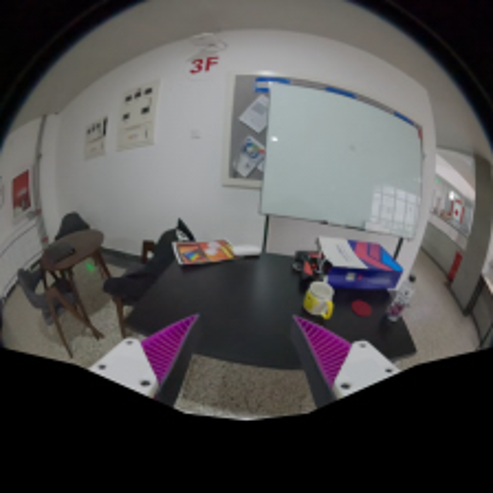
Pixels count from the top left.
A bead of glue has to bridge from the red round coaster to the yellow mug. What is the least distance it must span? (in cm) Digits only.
13
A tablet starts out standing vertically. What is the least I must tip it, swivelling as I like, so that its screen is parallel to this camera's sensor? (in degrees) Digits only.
27
